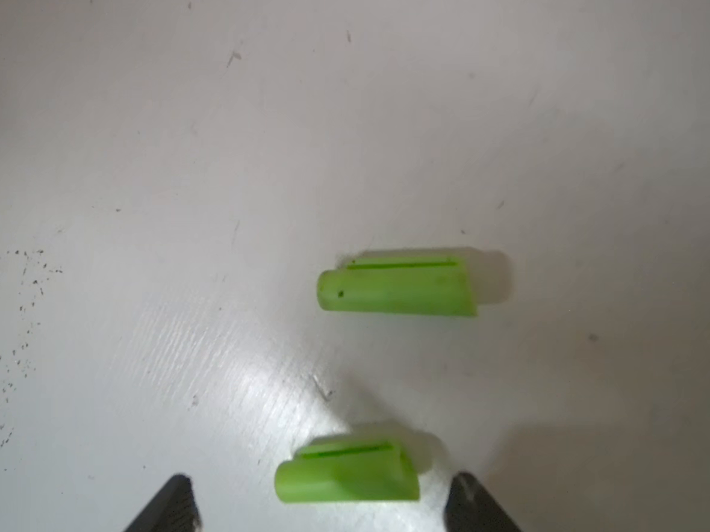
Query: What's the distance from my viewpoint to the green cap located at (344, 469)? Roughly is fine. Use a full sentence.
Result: The picture puts the green cap located at (344, 469) at a depth of 0.11 m.
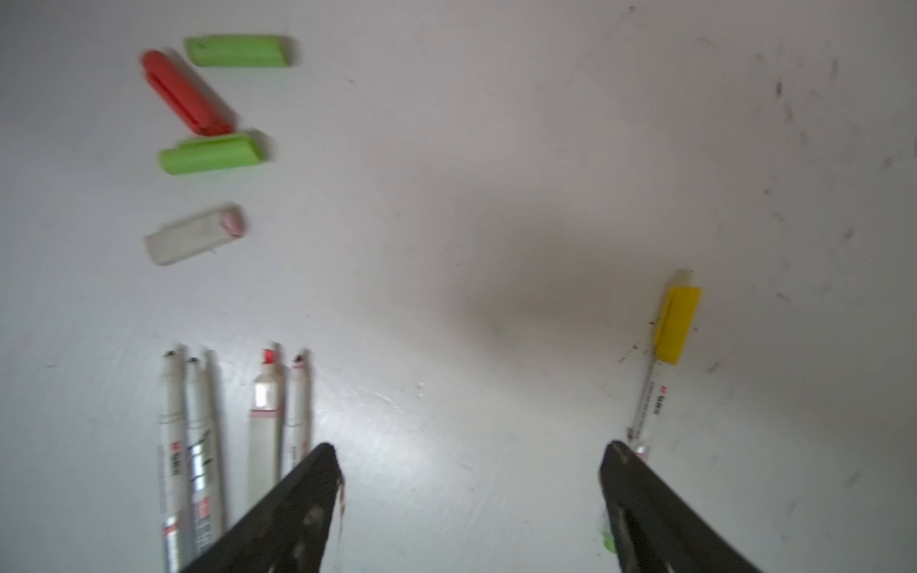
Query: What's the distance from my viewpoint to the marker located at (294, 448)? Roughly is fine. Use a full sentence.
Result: The picture puts the marker located at (294, 448) at a depth of 0.17 m.
